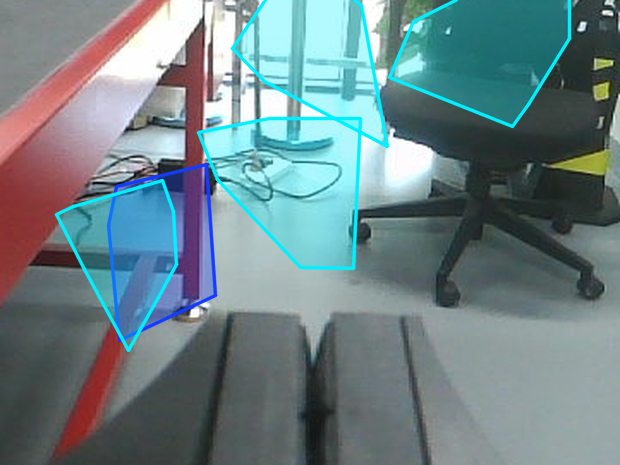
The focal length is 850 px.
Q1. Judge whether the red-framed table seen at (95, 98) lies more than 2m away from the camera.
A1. no

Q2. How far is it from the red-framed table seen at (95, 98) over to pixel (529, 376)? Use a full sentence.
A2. The 3D distance between the red-framed table seen at (95, 98) and pixel (529, 376) comes to 1.20m.

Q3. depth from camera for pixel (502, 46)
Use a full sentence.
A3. By my estimate, pixel (502, 46) is 2.16m from the camera.

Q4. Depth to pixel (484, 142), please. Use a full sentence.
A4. Pixel (484, 142) has a depth from the camera of 1.80m.

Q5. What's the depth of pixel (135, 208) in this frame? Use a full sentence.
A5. In this image, the depth of pixel (135, 208) is roughly 2.35m.

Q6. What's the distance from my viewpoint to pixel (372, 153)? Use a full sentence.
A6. Looking through the camera, pixel (372, 153) is about 2.88m away.

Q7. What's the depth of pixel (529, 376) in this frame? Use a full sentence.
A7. Relative to the camera, pixel (529, 376) sits at a depth of 1.73m.

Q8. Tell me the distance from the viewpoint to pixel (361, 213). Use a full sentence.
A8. In camera coordinates, pixel (361, 213) has a depth of 2.22m.

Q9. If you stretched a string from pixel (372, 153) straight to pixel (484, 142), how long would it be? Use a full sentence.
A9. Measured point to point, pixel (372, 153) and pixel (484, 142) are 1.09m apart.

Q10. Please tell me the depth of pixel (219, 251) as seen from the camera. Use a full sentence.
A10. Along the camera's viewing axis, pixel (219, 251) is 2.13m out.

